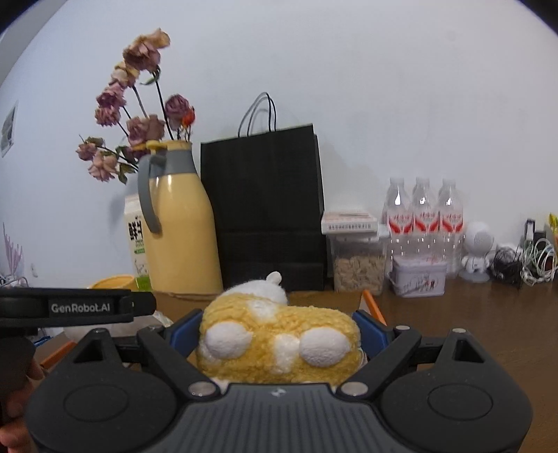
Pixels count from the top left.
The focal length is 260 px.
Input: Can you tell if the tin seen at (419,279) is more than 200 millimeters away from the camera?
A) Yes
B) No
Output: A
Input: What's the depth of the cereal container seen at (357,258) in this frame?
A) 1001 millimeters
B) 458 millimeters
Output: B
Input: Checking: how far is the spot at pixel (346,311) from my camera right now?
A) 1429 millimeters
B) 683 millimeters
C) 2991 millimeters
D) 326 millimeters
Output: D
Input: The spot at pixel (478,332) — depth?
A) 168 millimeters
B) 479 millimeters
C) 284 millimeters
Output: C
Input: From the camera's viewpoint, is the spot at pixel (112,149) closer in than the spot at pixel (310,48)?
A) Yes
B) No
Output: B
Input: Measure how far the cereal container seen at (357,258) and the tin seen at (419,279) are from each other.
A) 60 millimeters
B) 29 millimeters
C) 125 millimeters
D) 258 millimeters
Output: C
